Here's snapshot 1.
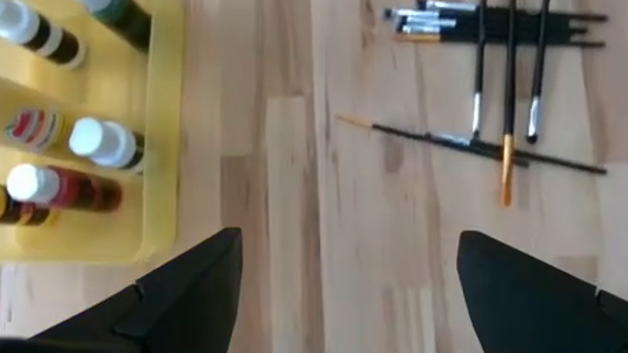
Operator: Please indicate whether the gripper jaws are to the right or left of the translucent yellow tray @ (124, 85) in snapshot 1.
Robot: right
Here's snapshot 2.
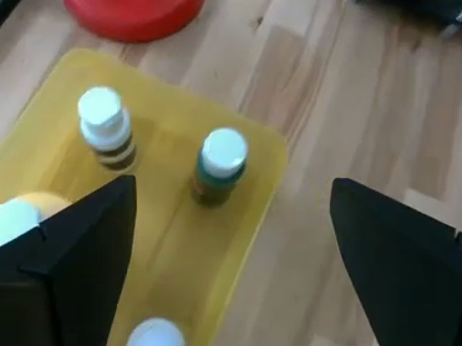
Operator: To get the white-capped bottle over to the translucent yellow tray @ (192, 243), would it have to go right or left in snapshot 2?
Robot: right
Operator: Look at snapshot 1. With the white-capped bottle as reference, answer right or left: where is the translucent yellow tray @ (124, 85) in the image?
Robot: right
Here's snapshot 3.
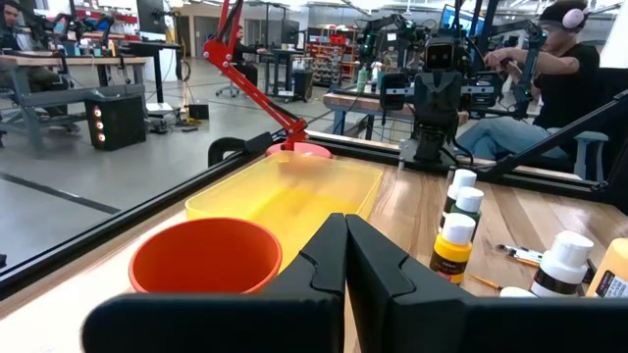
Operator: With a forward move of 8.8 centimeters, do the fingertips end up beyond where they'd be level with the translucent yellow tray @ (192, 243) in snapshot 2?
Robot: nope
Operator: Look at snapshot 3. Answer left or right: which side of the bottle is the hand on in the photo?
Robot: left
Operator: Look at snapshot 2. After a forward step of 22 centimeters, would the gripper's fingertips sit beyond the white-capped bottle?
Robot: yep
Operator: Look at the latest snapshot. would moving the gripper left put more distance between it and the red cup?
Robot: nope
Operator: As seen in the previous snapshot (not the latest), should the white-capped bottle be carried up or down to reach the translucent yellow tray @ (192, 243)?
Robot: down
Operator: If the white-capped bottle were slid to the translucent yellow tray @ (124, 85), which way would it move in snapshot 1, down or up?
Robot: down
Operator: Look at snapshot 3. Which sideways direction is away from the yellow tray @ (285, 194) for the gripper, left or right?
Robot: right
